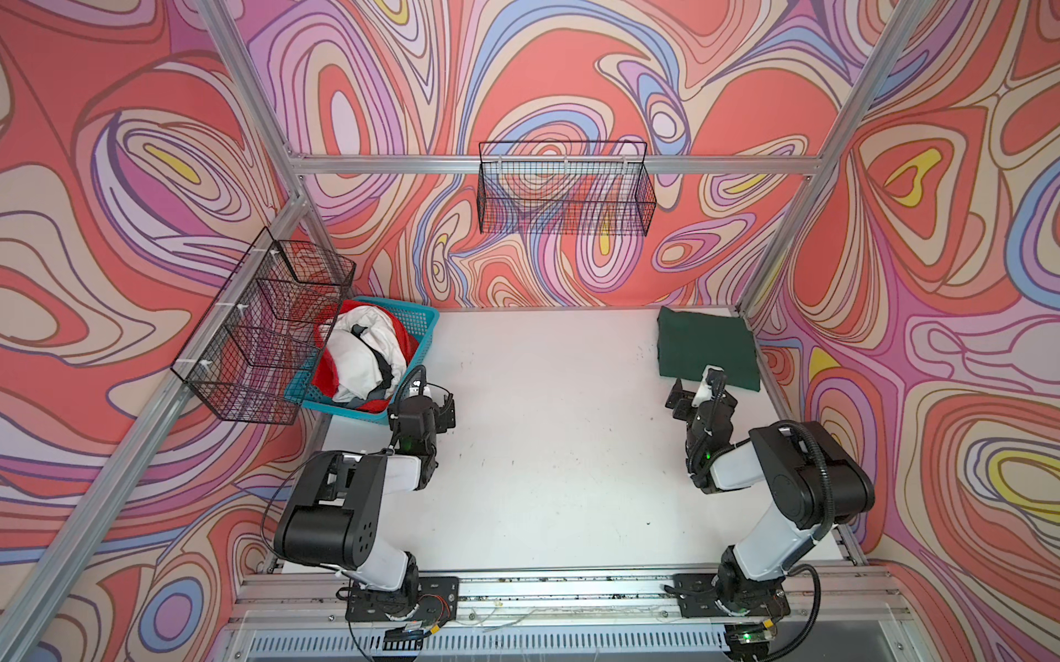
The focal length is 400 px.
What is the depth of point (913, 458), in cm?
71.4
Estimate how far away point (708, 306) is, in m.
1.308
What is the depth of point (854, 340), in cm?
84.3
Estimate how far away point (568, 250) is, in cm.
114.7
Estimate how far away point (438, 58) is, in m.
0.800
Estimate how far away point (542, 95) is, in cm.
84.7
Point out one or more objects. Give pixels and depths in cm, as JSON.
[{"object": "aluminium mounting rail", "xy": [570, 618], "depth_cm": 73.3}]
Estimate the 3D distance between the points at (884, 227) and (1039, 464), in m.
0.459
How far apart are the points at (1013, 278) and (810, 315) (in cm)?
42.3
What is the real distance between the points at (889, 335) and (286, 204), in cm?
128.9
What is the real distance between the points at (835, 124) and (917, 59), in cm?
16.0
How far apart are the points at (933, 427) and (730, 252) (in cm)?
63.4
